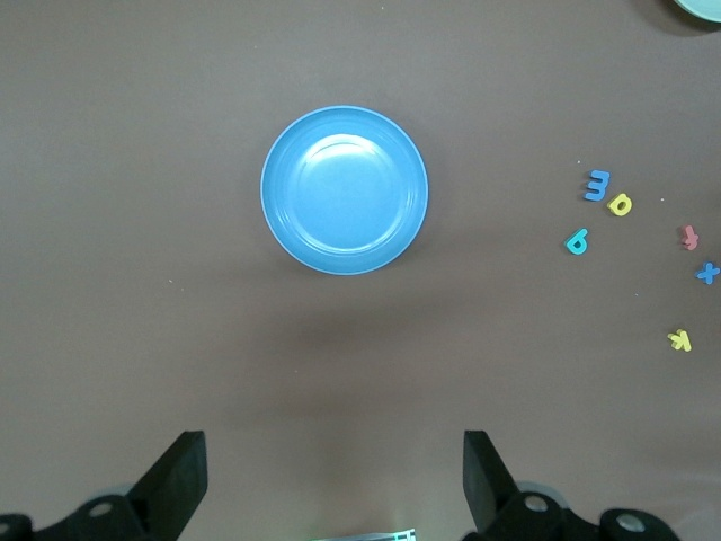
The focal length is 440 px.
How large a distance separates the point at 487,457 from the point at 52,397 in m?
0.671

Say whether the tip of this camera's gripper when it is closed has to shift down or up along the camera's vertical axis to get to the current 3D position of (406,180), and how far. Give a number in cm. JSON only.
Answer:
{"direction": "up", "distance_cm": 17.6}

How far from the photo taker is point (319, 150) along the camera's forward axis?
520 millimetres

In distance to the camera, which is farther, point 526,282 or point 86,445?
point 86,445

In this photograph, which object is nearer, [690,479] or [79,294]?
[79,294]

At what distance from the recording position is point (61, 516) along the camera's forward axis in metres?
0.647

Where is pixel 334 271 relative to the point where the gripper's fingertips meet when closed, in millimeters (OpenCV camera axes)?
(-27, -68, 380)

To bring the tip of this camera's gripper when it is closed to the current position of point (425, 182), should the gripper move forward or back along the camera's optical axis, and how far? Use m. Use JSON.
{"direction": "forward", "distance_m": 0.348}

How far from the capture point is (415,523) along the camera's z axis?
0.672 meters

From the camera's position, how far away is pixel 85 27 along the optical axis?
0.484 m

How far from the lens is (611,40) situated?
50.5cm

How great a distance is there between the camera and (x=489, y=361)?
605 mm

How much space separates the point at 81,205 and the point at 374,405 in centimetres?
45.9

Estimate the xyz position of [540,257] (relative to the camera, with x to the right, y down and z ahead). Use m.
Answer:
(0.230, -0.023, 0.569)

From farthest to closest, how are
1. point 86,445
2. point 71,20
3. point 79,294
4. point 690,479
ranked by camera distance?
point 690,479
point 86,445
point 79,294
point 71,20

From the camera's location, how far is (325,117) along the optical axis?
50.3cm

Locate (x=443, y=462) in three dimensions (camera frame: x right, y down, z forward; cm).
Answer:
(11.7, 27.7, 64.5)

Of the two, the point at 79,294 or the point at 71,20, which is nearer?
the point at 71,20

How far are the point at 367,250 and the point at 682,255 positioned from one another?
0.420m

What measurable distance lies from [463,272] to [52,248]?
0.524m

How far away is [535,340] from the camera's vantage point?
0.600 metres

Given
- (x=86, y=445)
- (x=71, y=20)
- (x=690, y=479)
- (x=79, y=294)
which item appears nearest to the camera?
(x=71, y=20)

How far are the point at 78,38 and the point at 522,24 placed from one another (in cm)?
50.3

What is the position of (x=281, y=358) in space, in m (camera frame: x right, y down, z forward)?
(-0.113, 0.113, 0.593)

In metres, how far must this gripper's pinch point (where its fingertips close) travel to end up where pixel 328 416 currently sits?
0.476

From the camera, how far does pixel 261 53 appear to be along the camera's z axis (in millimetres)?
497

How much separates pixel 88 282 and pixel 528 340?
58.9 centimetres
